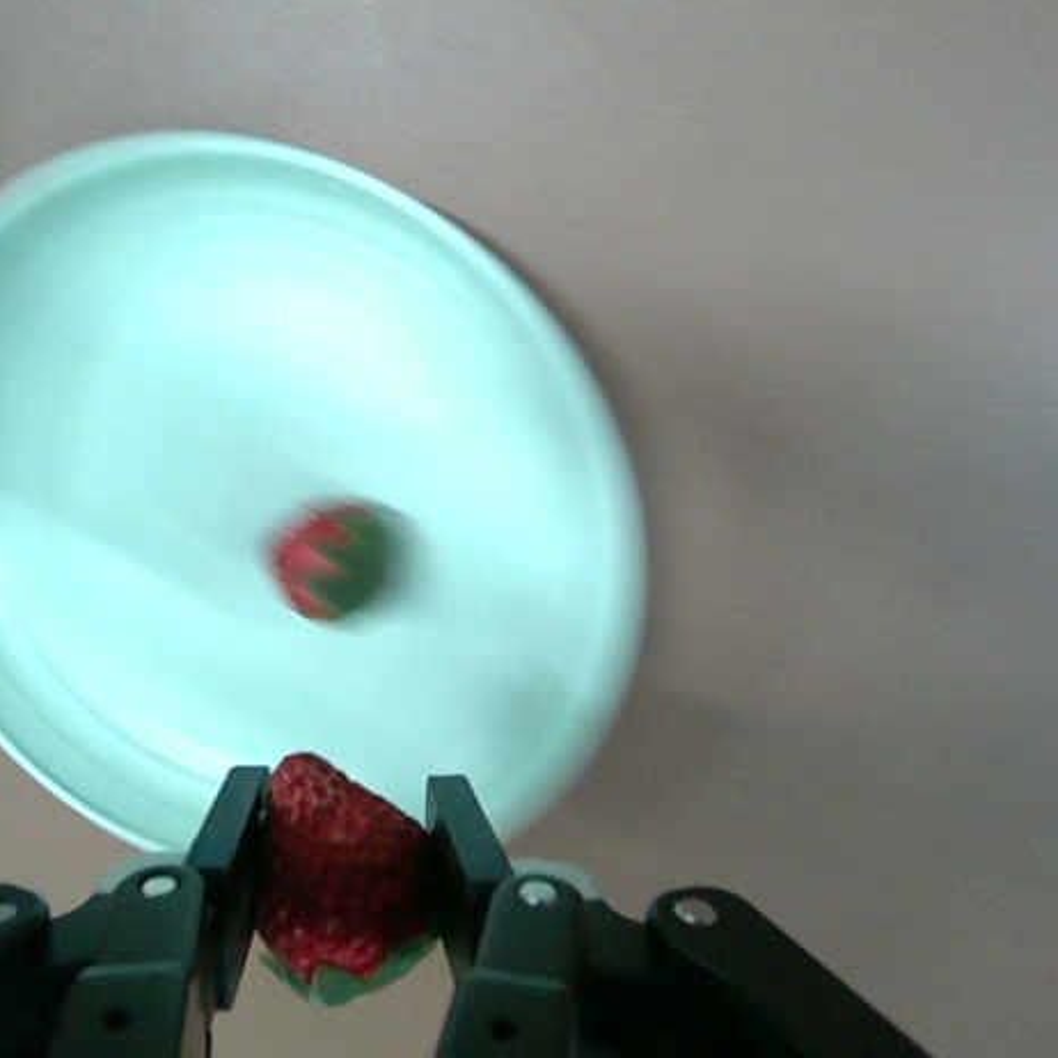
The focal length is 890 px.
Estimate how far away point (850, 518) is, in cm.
21.0
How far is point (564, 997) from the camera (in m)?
0.092
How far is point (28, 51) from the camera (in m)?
0.217
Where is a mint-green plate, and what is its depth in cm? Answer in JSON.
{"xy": [179, 337], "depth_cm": 22.6}
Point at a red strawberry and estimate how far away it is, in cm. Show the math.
Pixel: (346, 885)
Endpoints: (259, 879), (433, 879)
Size in the image = 433 - 259 = 174 px
True size: about 2.7 cm
Depth = focal length * true size / size in the image = 890 * 2.7 / 174 = 13.8 cm
